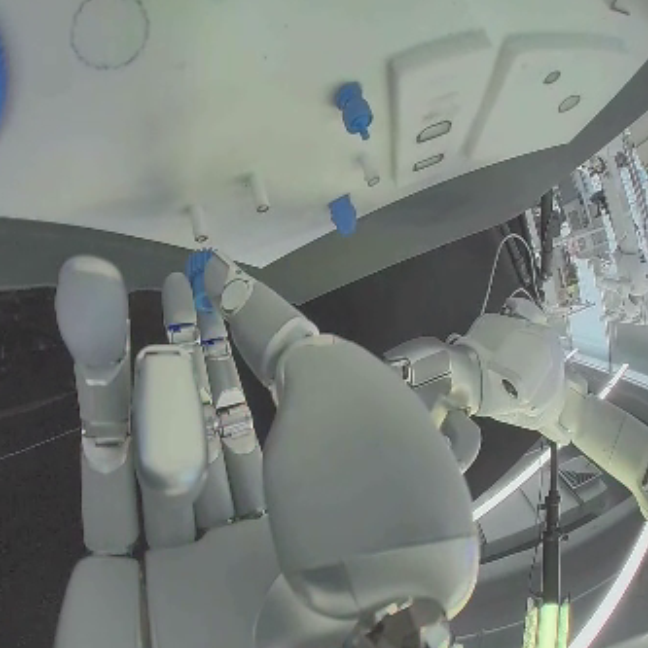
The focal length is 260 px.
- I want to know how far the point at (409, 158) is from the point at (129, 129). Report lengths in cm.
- About 17.4 cm
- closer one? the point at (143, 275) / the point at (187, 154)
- The point at (187, 154)
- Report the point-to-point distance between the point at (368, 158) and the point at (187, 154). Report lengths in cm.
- About 12.0 cm
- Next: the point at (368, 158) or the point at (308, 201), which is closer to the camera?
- The point at (368, 158)
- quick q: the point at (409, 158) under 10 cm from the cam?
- No
